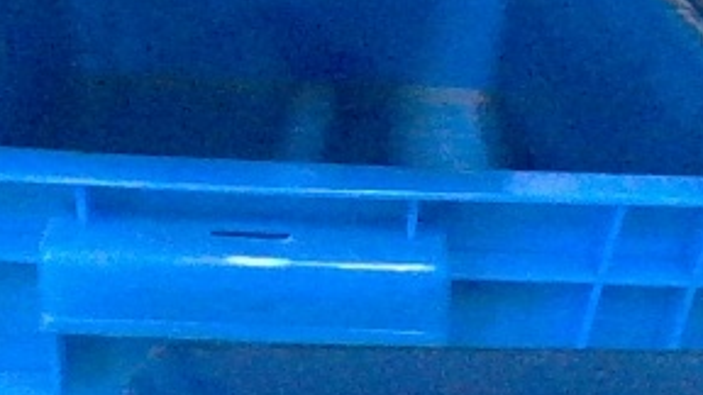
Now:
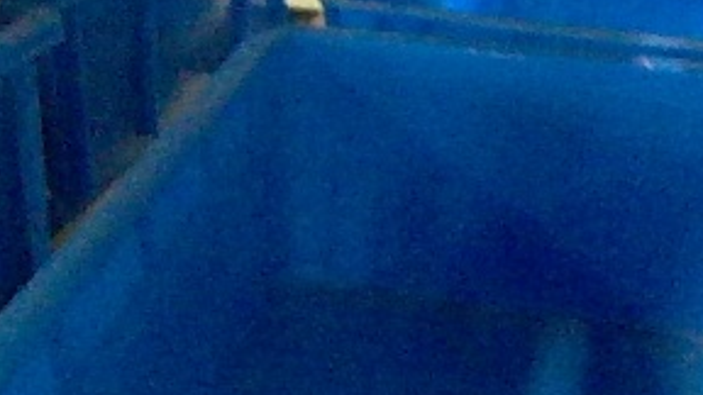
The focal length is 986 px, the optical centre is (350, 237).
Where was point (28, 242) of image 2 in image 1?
out of view
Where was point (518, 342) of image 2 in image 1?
[275, 99]
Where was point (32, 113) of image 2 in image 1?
out of view
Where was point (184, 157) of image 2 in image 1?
out of view
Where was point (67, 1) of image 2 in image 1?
out of view
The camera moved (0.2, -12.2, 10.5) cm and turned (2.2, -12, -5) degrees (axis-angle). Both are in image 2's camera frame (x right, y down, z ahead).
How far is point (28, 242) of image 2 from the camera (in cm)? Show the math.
Match in image 1: out of view, so can't triangulate
Depth ≈ 56.4 cm
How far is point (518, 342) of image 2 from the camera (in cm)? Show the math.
Match in image 1: (275, 99)
Lens distortion: small
Corrected for the turn = (275, 99) rotated by (-2.2, 12, 5) degrees = (493, 140)
Shift in y = 140 − 342 = -202 px
Pixels from centre = 140 − 237 = -97 px
Depth = (focal length × move down − pixels from centre × move ahead) / shift = (986 × (-12.2) − (-97) × 10.5) / (-202) = (-12029.2 − (-1018.5)) / (-202) = -11010.7 / (-202) = 54.5 cm
